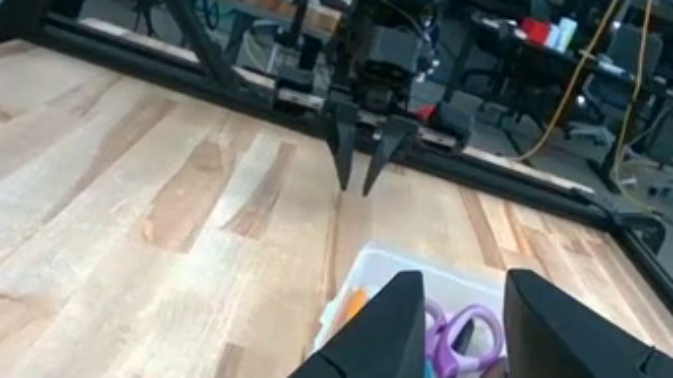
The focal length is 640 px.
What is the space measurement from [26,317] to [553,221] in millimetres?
584

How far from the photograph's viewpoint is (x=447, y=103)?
63.5 cm

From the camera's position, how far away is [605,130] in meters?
4.138

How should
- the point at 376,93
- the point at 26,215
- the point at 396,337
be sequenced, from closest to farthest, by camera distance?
the point at 396,337 → the point at 26,215 → the point at 376,93

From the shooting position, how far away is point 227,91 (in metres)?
0.756

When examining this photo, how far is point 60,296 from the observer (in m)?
0.378

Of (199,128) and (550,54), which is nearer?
(199,128)

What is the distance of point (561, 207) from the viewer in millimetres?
779

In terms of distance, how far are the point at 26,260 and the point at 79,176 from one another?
0.409ft

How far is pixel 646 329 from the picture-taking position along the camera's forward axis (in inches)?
21.75

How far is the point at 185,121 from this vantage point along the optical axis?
67.9cm

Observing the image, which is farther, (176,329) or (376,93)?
(376,93)

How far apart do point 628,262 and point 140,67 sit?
1.972 feet

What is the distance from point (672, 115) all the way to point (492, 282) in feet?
13.856

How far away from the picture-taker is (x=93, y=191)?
0.495 metres

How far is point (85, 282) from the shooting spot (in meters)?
0.396

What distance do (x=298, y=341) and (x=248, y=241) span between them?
118 millimetres

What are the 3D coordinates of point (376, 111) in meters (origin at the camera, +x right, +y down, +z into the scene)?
(0.038, -0.071, 0.583)

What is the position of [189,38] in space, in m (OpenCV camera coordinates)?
(-0.157, -0.164, 0.726)

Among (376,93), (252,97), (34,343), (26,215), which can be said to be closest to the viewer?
(34,343)

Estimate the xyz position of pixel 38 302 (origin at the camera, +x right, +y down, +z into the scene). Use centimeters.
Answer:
(-15.9, 6.1, 36.7)

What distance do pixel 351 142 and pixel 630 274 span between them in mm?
358

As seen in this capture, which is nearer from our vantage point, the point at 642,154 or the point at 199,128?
the point at 199,128
